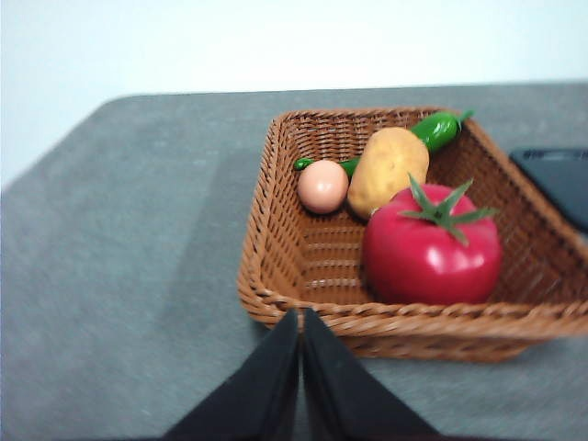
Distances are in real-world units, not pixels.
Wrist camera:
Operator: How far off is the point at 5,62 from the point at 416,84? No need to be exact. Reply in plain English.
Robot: About 26 in apart.
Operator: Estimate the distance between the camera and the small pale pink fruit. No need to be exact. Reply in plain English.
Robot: The depth is 13 in.
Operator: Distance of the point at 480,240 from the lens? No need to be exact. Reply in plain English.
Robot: The camera is 9 in from the point at 480,240.
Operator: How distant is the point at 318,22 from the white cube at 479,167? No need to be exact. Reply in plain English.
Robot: I can't see the white cube here.
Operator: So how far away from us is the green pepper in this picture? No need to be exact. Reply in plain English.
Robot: 15 in or so.
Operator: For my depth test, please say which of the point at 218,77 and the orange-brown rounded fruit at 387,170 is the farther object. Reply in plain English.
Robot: My answer is the point at 218,77.
